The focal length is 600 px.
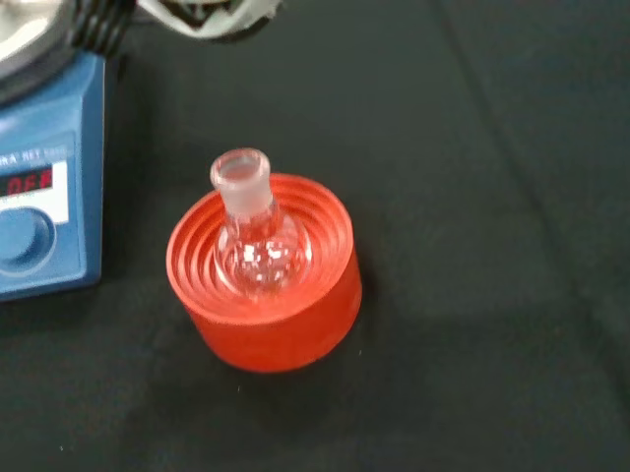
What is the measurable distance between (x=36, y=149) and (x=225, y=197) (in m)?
0.16

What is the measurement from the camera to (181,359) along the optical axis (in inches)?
12.46

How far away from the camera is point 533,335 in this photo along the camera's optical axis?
298 millimetres

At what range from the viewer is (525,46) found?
1.441ft

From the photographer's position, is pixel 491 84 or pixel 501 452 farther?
pixel 491 84

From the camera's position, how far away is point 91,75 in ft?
1.31

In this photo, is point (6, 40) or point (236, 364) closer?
point (236, 364)

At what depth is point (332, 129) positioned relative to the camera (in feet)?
1.35

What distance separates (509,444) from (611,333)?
7.7 cm

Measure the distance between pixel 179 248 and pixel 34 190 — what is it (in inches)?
4.36

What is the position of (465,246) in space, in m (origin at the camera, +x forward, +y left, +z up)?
(0.336, -0.082, -0.005)

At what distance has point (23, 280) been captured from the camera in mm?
335

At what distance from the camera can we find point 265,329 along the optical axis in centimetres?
27.3

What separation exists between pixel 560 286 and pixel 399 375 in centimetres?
9.7

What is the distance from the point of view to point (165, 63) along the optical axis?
1.603 feet

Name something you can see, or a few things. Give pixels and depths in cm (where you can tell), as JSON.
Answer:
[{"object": "blue stirrer plate", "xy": [33, 217], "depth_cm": 33.9}, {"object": "red ribbed stand", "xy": [269, 314], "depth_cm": 27.6}, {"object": "small clear round-bottom flask", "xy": [255, 244]}]

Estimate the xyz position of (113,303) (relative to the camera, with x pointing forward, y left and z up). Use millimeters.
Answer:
(345, 117, -38)

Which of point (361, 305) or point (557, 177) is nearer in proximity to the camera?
point (361, 305)
